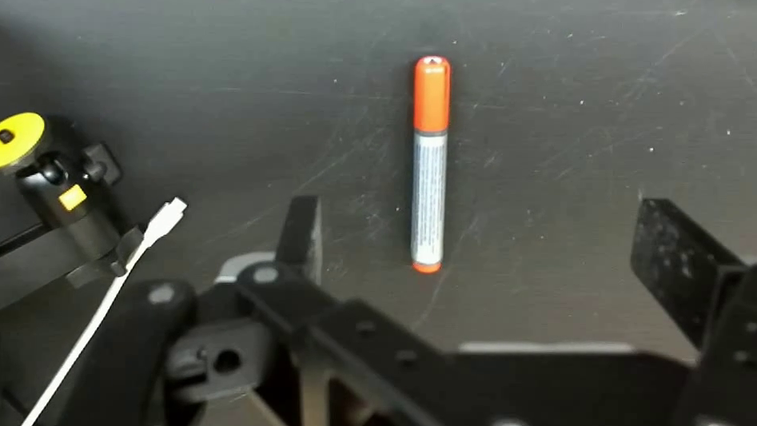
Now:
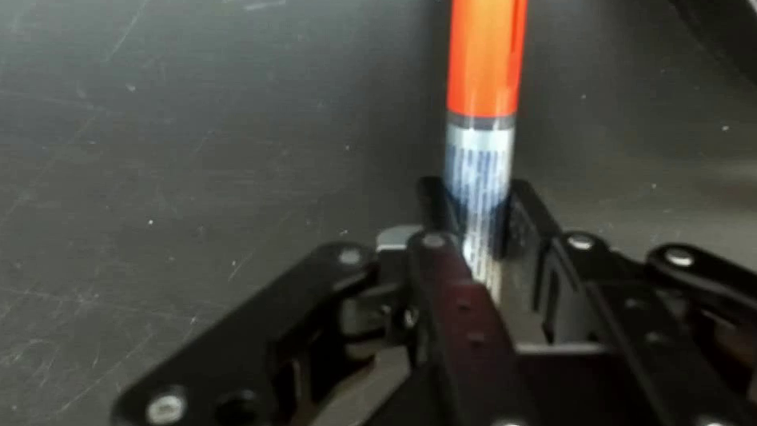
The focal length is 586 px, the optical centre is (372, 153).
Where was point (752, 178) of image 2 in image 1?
out of view
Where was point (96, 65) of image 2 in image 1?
out of view
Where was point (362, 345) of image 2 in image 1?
on the gripper
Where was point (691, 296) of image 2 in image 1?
on the gripper
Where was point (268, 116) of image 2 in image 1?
out of view
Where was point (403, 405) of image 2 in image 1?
on the gripper
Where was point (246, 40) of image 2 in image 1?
out of view
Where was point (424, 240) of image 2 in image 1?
on the gripper
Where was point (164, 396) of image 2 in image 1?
on the gripper
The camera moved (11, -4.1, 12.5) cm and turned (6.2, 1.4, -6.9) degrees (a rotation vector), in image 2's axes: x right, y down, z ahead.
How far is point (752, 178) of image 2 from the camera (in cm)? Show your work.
Same point in image 1: out of view, so can't triangulate
Depth ≈ 19.1 cm
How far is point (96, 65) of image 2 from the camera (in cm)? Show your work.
Same point in image 1: out of view, so can't triangulate
Depth ≈ 16.7 cm
